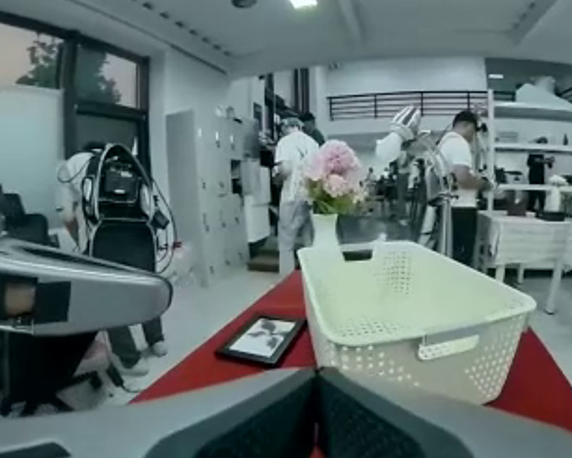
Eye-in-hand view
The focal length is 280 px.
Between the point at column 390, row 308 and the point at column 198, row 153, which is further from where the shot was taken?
the point at column 198, row 153

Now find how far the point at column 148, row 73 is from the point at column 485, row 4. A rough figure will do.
3.7 meters

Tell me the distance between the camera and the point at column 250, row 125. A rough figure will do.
3.8 meters

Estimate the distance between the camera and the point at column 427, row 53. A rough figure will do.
2.8 meters

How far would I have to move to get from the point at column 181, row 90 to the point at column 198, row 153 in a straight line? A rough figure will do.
1.0 meters

